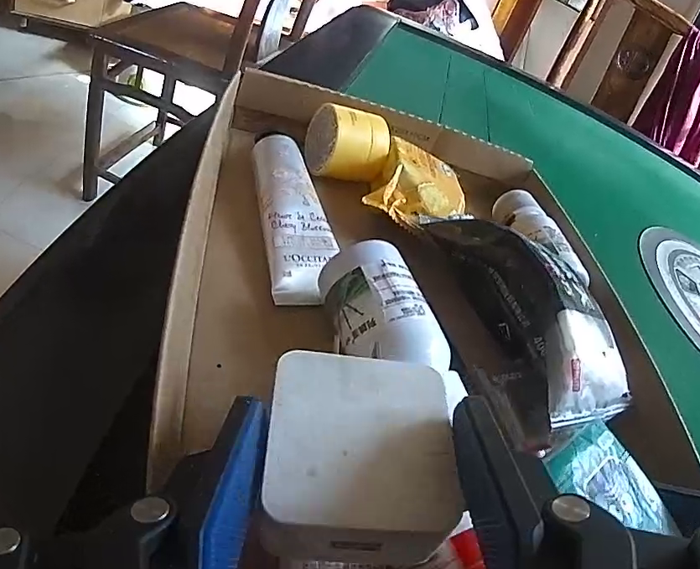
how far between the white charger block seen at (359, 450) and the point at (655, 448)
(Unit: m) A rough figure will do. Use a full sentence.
The vector from the white charger block seen at (359, 450) to the point at (655, 448) has a length of 0.16 m.

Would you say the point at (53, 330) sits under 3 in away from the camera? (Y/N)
N

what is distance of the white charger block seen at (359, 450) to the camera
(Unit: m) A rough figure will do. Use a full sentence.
From the viewpoint of this photo, the white charger block seen at (359, 450) is 0.11 m away.

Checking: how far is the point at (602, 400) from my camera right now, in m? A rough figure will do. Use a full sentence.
From where the picture was taken, the point at (602, 400) is about 0.17 m away.

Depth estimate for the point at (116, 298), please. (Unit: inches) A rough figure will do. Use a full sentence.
Relative to the camera, the point at (116, 298) sits at a depth of 7 in.

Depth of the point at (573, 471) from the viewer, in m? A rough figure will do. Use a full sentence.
Looking through the camera, the point at (573, 471) is about 0.15 m away.

